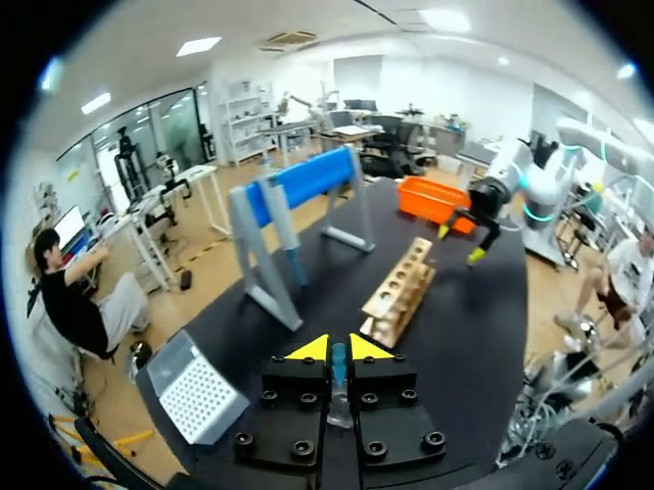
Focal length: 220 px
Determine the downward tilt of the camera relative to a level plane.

39 degrees

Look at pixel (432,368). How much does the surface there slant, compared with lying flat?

0 degrees

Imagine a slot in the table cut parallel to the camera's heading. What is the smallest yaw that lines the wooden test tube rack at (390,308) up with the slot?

42 degrees

